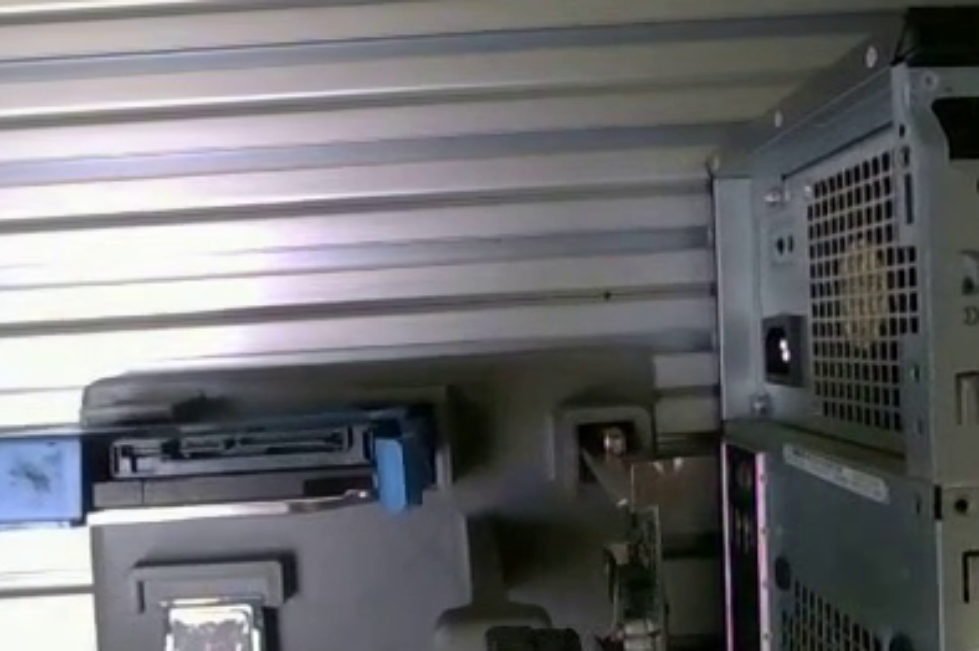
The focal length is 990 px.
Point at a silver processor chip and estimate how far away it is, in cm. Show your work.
Location: (209, 637)
Edge pixels: (165, 649), (262, 649)
Size in the image = 262 - 165 = 97 px
Real size ≈ 3.6 cm
Depth = focal length * real size / size in the image = 990 * 3.6 / 97 = 36.7 cm
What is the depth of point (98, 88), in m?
0.377
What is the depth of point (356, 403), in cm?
37.8
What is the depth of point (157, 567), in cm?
36.4
